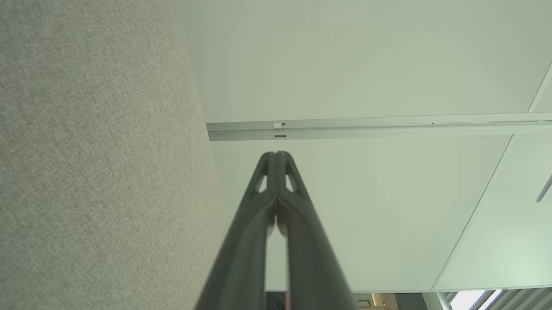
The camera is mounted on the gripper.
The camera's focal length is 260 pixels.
Does the surface at <405, 226> or the surface at <331, 25> sit farther from the camera?
The surface at <405, 226>.
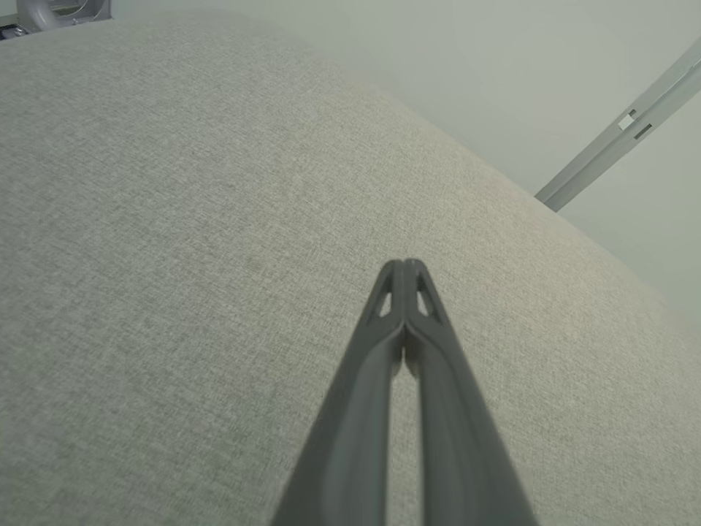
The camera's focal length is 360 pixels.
Does the surface at <82, 425> or the surface at <85, 111> sit farther from the camera?
The surface at <85, 111>.
